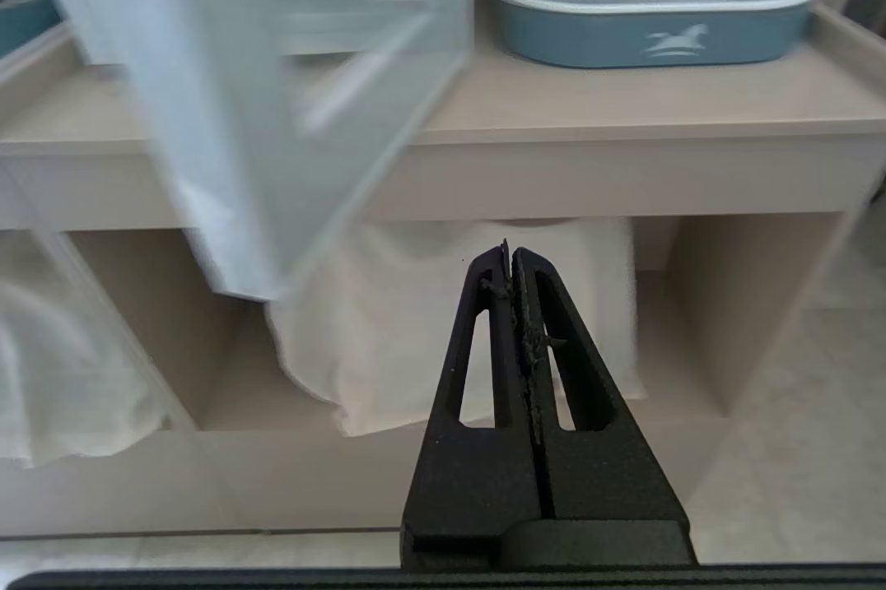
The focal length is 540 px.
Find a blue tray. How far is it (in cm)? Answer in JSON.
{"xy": [652, 34], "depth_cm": 52.2}
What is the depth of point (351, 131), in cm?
32.5
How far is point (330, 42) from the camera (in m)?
0.540
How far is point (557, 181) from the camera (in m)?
0.502
